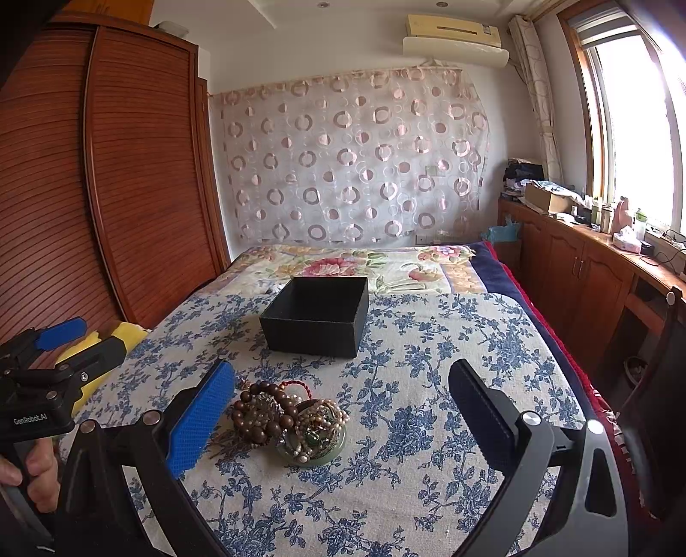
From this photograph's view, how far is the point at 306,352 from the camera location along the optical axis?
34.6cm

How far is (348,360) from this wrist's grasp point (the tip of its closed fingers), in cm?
21.2

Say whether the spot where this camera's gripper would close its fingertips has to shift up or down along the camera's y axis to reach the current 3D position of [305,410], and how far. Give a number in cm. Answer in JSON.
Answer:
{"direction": "down", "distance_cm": 8.1}

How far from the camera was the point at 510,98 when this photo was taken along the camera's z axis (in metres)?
1.445

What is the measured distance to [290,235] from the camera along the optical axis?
2.292 m

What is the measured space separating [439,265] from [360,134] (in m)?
1.286

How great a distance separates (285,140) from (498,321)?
2.134 meters

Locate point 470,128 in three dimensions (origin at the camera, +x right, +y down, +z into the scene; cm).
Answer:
(104.1, -129.3, 165.3)

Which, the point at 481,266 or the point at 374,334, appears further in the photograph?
the point at 481,266

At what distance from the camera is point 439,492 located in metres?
0.163

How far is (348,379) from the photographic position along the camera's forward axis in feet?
0.995

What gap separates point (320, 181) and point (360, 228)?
52.0cm

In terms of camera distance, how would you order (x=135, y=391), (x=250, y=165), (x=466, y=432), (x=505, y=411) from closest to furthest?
(x=505, y=411) < (x=466, y=432) < (x=135, y=391) < (x=250, y=165)

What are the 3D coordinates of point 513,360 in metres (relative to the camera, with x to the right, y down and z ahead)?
(0.227, 0.094, 0.286)

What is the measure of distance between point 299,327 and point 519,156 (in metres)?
2.385

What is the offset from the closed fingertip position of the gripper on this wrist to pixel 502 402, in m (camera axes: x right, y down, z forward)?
(0.052, 0.001, -0.059)

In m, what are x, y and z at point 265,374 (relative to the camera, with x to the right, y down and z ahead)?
(-0.098, 0.110, 0.319)

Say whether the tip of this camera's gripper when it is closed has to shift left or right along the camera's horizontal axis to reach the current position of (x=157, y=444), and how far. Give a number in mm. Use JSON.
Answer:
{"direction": "left", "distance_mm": 52}

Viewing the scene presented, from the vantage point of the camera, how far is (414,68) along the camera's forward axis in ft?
4.892

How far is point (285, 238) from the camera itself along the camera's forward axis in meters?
2.310

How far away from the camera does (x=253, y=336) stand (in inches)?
15.57

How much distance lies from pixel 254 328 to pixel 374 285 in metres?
0.793

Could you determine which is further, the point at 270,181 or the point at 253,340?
the point at 270,181

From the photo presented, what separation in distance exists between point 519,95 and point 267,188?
7.921 ft

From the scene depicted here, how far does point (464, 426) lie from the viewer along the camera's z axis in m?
0.220

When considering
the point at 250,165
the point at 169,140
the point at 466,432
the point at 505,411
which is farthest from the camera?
the point at 250,165
